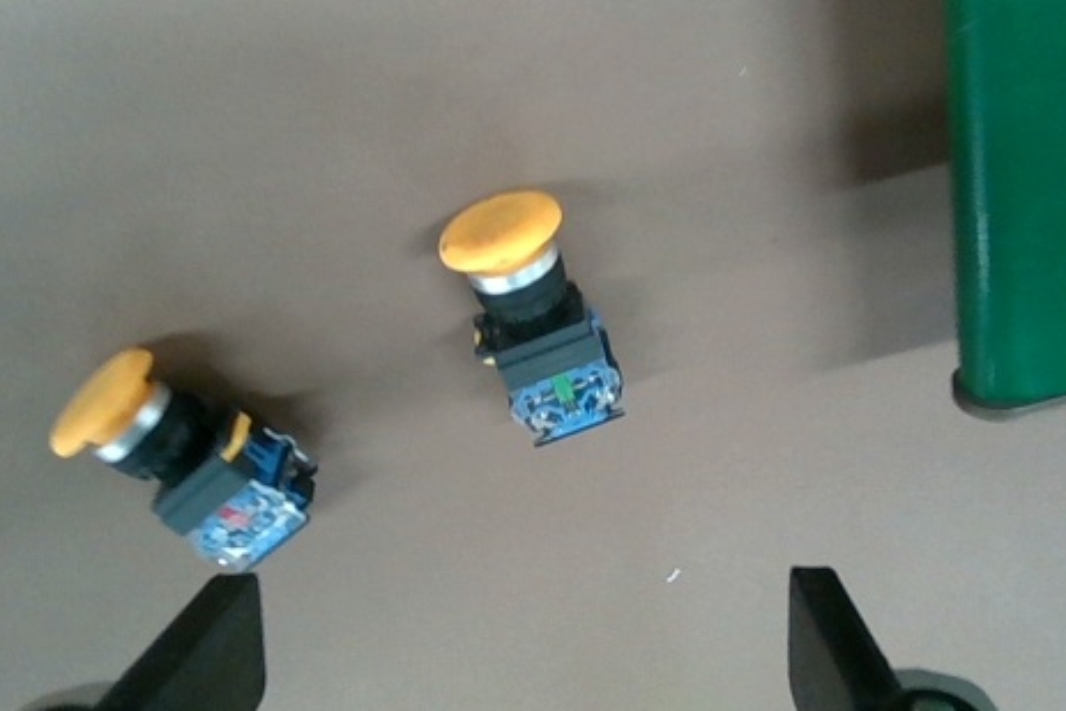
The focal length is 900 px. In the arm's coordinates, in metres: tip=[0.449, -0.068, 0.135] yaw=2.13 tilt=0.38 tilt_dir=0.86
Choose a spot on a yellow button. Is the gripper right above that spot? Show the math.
Yellow button: at (505, 228)
Going straight down, the gripper lands at: (504, 291)
Error right in the picture ≈ 0.001 m
Error up in the picture ≈ 0.017 m
Picture right, in the arm's axes = (cos(yaw), sin(yaw)) = (cos(2.13), sin(2.13)) = (-0.531, 0.848)
Picture up, in the arm's axes = (-sin(yaw), cos(yaw)) = (-0.848, -0.531)
Move = error right · picture right + error up · picture up = 0.001 · (-0.531, 0.848) + 0.017 · (-0.848, -0.531) = (-0.015, -0.008) m
Target = tip + move = (0.449, -0.068) + (-0.015, -0.008) = (0.434, -0.076) m
Length of the move = √((-0.015)² + (-0.008)²) = 0.017 m
Lined up (within 0.02 m)? 0.017 < 0.02, so yes
